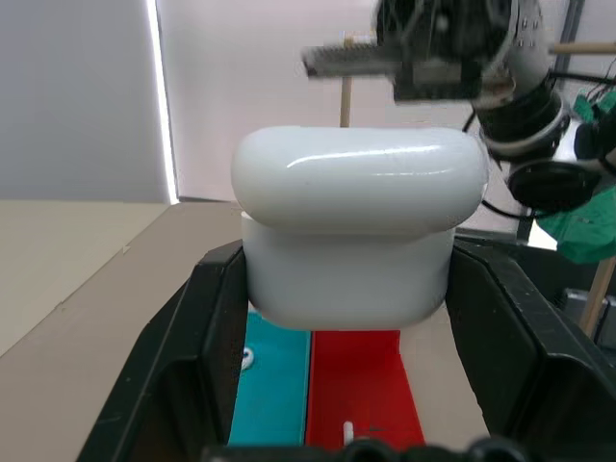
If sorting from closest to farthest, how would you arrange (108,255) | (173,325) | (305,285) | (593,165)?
(173,325) → (305,285) → (593,165) → (108,255)

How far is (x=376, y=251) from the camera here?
0.086 meters

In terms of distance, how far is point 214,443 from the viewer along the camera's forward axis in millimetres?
67

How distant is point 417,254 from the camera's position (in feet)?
0.280

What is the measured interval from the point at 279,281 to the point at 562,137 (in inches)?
12.43

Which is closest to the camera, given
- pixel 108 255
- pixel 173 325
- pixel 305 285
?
pixel 173 325

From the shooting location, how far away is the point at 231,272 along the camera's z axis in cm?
8.3

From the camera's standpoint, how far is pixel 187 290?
0.240ft

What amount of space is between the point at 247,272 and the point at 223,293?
21 mm

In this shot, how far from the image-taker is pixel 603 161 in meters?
0.299

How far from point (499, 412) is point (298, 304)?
46 millimetres

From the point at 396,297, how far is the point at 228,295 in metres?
0.039

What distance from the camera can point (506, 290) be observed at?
0.069 meters

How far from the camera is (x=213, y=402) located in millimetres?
64

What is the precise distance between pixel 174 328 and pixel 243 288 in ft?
0.097

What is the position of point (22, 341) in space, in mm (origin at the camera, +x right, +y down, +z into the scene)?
(-258, 99, 338)

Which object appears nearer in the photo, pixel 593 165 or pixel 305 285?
pixel 305 285

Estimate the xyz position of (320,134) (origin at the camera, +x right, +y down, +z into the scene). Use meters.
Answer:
(0.002, -0.020, 0.077)

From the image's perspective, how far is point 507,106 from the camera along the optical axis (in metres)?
0.285

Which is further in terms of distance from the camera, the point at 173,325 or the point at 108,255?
the point at 108,255

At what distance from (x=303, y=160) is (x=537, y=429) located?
0.062 meters

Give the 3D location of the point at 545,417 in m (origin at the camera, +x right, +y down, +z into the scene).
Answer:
(0.039, 0.031, 0.062)
